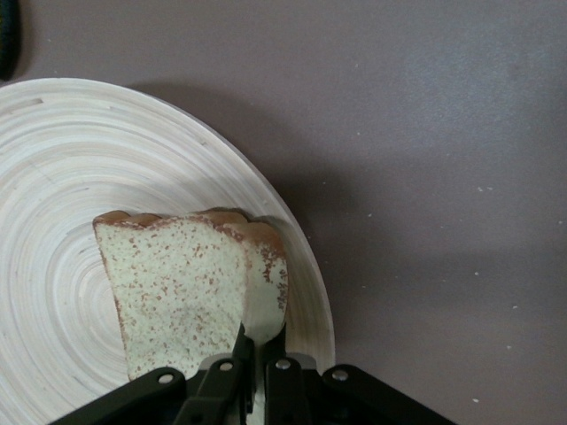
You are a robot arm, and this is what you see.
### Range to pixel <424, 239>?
Approximately 0.193m.

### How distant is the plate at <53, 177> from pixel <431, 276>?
The distance is about 0.244m.

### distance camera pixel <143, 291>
That's 0.194m.

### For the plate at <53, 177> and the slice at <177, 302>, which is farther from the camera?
The plate sits farther back.

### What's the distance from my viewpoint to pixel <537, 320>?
Maybe 0.186m.

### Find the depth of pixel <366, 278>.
Depth: 0.205m.

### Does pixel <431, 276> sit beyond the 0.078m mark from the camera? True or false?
True.

